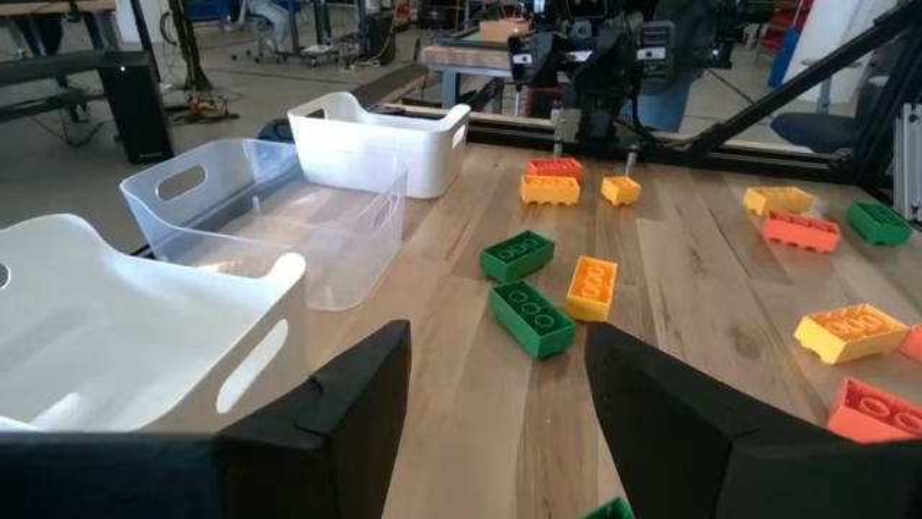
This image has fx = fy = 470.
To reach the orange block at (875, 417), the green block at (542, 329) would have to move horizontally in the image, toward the right.
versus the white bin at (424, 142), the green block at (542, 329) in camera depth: closer
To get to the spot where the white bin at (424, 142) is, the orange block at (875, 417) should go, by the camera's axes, 0.28 m left, 0.22 m up and 0.24 m forward.
